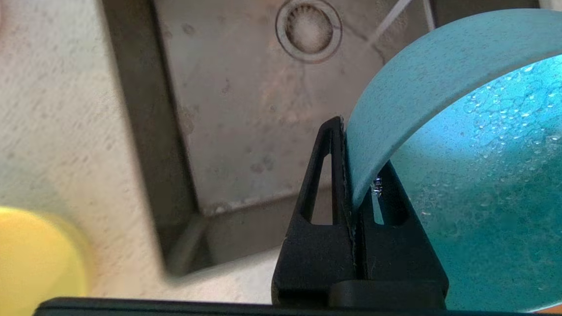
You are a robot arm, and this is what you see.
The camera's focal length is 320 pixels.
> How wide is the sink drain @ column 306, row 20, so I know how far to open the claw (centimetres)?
11 centimeters
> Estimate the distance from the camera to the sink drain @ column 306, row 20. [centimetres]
53 centimeters
